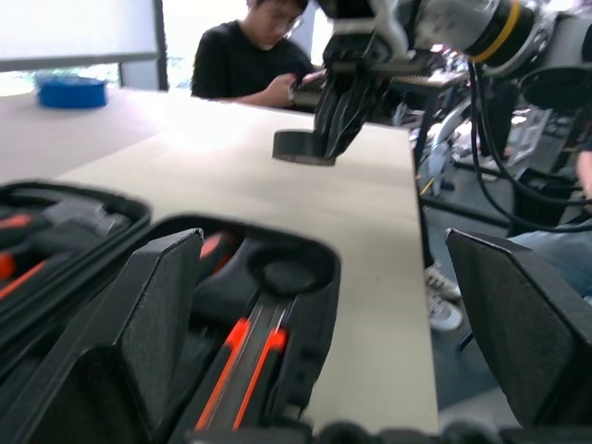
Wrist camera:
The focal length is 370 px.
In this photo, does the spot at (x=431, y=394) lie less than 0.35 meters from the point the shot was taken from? yep
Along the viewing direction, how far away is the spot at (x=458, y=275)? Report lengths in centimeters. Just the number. 9.9
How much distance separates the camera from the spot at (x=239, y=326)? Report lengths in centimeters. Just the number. 19.7
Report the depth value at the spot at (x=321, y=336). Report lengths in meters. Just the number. 0.188
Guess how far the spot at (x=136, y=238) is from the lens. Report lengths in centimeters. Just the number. 25.2
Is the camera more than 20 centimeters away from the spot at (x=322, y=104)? yep
